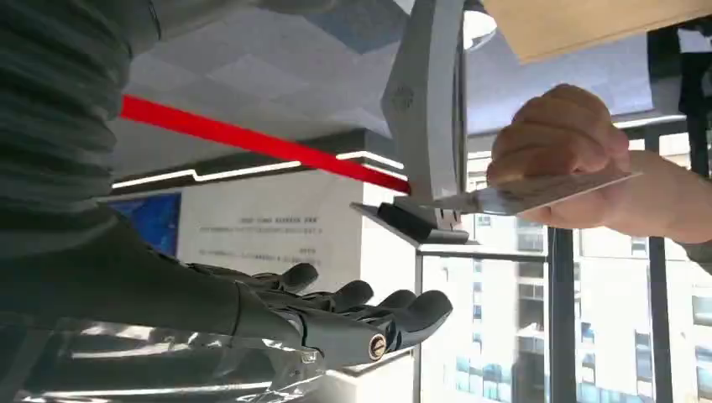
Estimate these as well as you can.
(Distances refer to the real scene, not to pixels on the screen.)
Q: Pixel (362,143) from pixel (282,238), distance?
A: ~130 centimetres
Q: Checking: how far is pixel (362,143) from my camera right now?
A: ~334 centimetres
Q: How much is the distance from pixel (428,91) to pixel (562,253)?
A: ~248 centimetres
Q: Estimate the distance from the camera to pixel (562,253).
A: ~307 centimetres
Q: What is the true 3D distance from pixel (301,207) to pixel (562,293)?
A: ~248 centimetres
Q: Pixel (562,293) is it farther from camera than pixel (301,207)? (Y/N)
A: N
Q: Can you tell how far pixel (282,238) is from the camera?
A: ~377 centimetres
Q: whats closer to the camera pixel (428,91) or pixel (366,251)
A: pixel (428,91)
